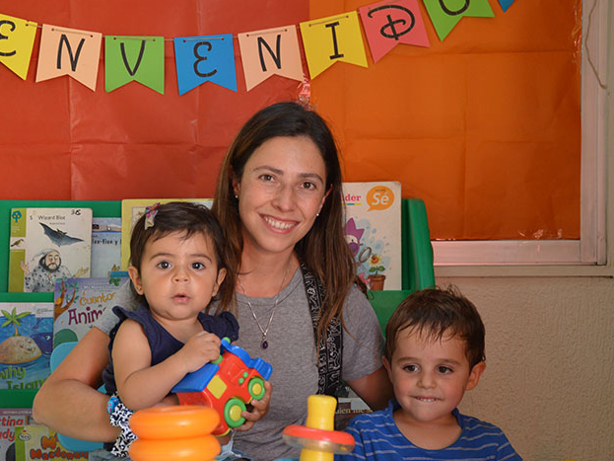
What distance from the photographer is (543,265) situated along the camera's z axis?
89.9 inches

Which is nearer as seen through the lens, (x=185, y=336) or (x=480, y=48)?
(x=185, y=336)

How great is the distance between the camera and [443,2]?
2249mm

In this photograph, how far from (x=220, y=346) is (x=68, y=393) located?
348mm

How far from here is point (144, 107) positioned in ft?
7.37

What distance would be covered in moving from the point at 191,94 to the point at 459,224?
843 millimetres

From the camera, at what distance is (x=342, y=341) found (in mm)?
1571

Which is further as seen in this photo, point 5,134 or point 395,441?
point 5,134

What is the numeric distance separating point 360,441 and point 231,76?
1188 millimetres

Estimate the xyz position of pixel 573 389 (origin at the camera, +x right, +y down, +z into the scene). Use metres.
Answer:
(0.76, 0.45, 2.30)

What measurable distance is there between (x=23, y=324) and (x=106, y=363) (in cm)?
70

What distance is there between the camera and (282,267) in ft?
5.27

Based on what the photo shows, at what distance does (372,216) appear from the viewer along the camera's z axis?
7.05 feet

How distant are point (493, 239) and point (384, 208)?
359 mm

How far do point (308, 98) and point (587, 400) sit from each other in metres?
1.17

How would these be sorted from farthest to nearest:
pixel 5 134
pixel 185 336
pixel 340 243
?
pixel 5 134
pixel 340 243
pixel 185 336

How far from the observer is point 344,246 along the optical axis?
1.64 m

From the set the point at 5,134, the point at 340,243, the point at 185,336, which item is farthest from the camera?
the point at 5,134

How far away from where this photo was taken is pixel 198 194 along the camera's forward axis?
226 cm

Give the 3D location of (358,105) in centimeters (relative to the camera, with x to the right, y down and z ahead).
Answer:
(14, -35, 227)

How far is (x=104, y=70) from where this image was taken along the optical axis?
223 centimetres

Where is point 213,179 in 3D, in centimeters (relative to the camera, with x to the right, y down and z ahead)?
(-27, -15, 226)

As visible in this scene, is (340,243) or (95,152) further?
(95,152)
